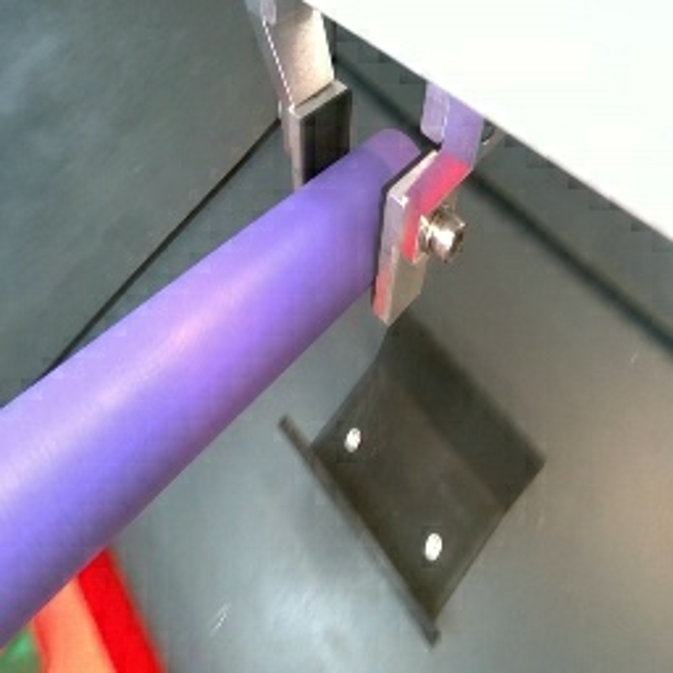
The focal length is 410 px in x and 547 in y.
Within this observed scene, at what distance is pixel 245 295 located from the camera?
4.58 inches

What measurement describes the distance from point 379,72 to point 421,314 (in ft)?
0.620

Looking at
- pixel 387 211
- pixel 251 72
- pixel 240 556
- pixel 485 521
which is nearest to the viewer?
pixel 387 211

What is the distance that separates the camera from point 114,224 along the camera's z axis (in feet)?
1.206

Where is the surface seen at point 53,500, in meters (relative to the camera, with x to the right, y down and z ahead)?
(-0.062, 0.027, 0.091)

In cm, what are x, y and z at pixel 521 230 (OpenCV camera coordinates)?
(15.8, -6.7, 33.5)

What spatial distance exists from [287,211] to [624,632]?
0.276 meters

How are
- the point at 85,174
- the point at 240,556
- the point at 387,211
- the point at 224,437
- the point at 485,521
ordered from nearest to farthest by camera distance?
the point at 387,211, the point at 485,521, the point at 240,556, the point at 224,437, the point at 85,174

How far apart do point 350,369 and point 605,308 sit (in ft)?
0.637

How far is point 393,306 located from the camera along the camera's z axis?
0.141m

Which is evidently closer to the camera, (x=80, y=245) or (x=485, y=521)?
(x=485, y=521)

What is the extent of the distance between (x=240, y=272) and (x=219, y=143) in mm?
308

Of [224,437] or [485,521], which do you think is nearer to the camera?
[485,521]

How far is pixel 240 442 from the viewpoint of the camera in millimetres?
324

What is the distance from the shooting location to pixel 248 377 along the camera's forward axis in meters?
0.118

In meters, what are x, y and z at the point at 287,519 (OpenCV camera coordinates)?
(-0.030, 0.099, 0.300)

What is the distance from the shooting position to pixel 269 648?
0.278 meters

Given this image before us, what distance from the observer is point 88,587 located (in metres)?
0.270

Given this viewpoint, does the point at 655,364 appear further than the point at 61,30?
No

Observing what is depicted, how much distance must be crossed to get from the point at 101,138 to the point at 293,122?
29.0 cm

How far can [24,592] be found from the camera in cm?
9.0

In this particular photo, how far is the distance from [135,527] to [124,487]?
25.4 cm

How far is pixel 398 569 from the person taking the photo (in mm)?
271
